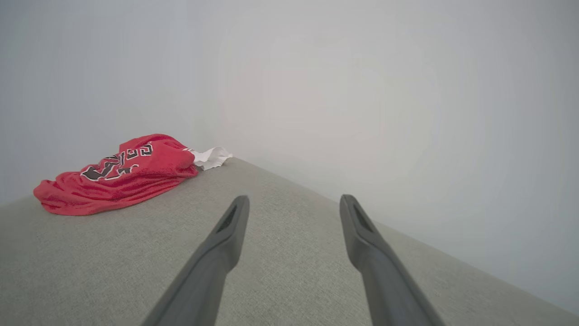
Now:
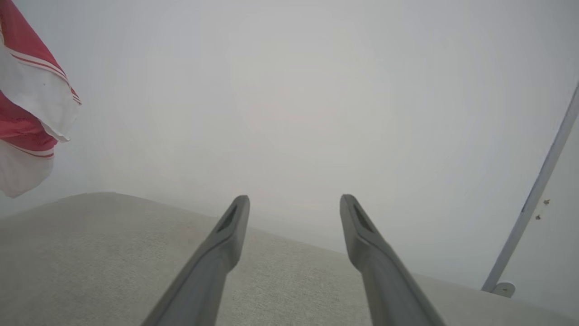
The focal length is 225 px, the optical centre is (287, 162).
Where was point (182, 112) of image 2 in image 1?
[298, 85]
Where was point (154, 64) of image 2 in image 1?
[279, 36]
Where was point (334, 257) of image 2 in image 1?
[461, 266]
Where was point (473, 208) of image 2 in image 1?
out of view
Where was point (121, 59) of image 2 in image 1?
[248, 30]
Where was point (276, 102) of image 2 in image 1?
[407, 81]
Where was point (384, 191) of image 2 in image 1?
[528, 203]
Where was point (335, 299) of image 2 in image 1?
[472, 313]
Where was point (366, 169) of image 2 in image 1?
[510, 173]
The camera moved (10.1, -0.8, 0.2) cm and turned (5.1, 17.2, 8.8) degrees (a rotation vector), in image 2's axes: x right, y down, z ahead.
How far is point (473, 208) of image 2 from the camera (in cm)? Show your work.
In image 1: out of view, so can't triangulate
Depth ≈ 45.9 cm
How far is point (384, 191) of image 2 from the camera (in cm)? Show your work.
In image 1: (528, 203)
Lens distortion: too large to triangulate
Depth ≈ 49.9 cm
